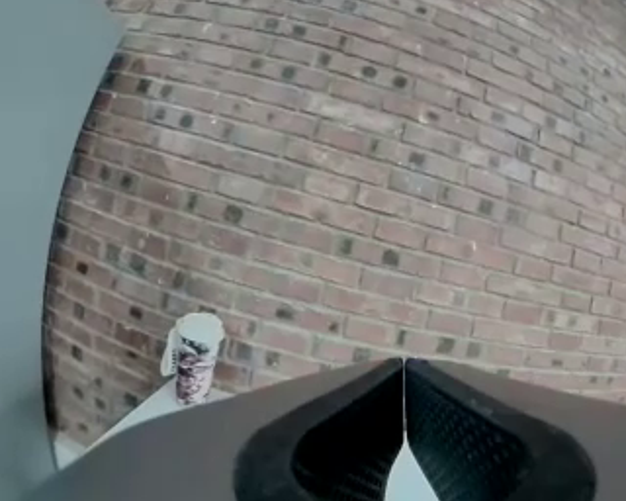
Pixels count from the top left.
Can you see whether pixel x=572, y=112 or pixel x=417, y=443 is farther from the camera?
pixel x=572, y=112
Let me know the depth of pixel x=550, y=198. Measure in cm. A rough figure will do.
58
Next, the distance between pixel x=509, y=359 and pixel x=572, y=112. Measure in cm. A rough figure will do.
71
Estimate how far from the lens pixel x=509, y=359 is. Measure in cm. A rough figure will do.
61
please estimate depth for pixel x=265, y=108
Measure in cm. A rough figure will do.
63
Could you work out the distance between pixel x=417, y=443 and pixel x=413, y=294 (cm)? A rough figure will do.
56
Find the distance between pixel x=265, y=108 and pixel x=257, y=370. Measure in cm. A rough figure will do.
58
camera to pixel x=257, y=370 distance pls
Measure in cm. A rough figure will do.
67
